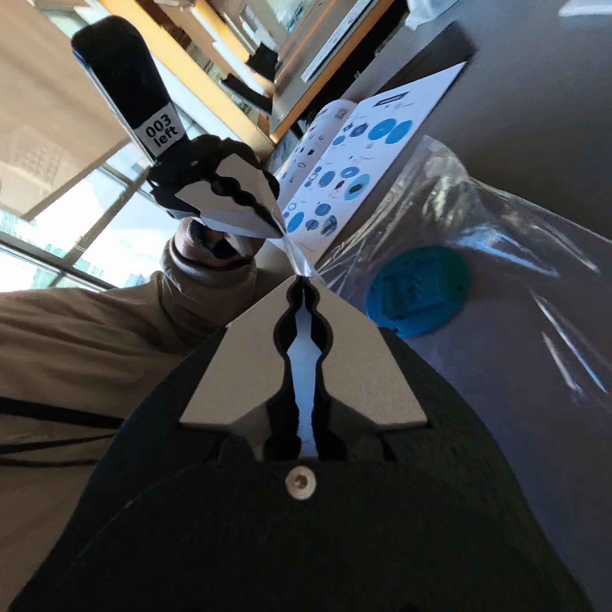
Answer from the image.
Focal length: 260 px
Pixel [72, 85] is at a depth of 222.9 cm.
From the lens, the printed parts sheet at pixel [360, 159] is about 35.9 cm away.
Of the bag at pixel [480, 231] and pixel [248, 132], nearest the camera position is the bag at pixel [480, 231].
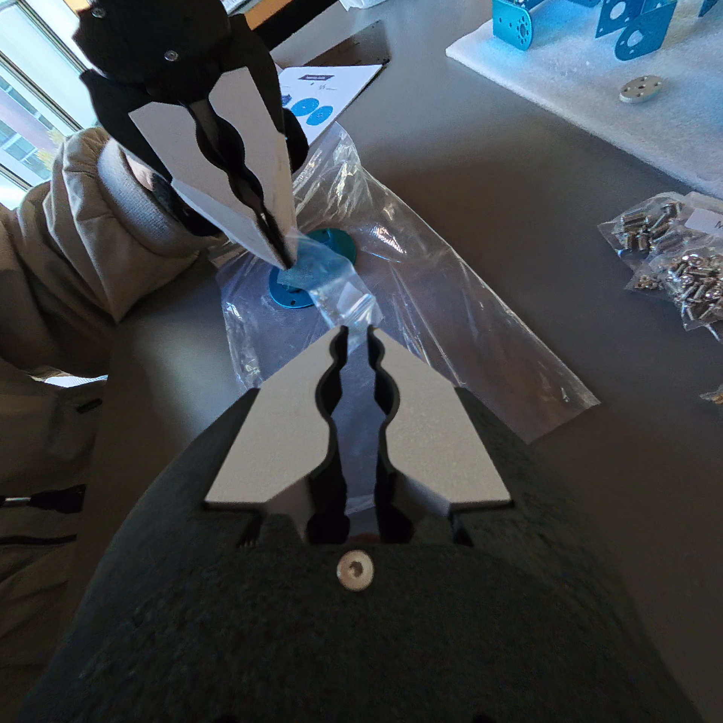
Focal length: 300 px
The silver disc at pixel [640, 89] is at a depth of 18.7 cm.
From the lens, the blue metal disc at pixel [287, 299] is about 24.2 cm away.
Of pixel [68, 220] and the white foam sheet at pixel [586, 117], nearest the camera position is the white foam sheet at pixel [586, 117].
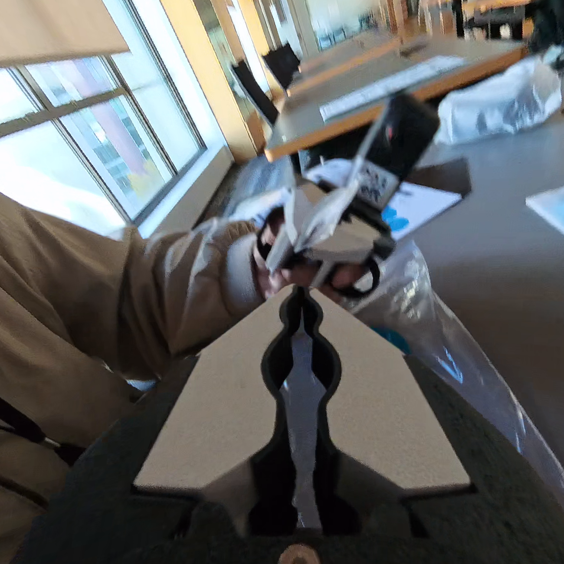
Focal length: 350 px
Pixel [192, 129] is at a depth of 487.7 cm.
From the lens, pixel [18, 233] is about 40.1 cm away.
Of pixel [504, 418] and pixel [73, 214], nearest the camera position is pixel [504, 418].
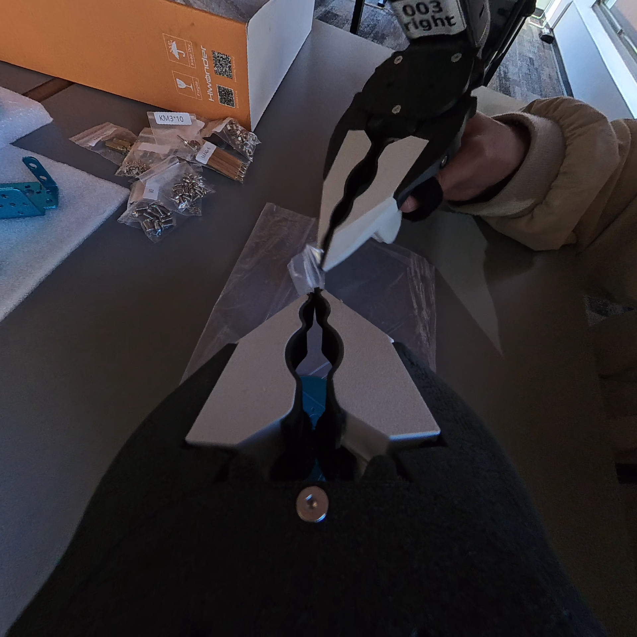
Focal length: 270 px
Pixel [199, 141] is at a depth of 25.5 cm.
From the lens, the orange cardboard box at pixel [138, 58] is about 25.0 cm away.
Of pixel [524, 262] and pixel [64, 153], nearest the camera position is pixel [64, 153].
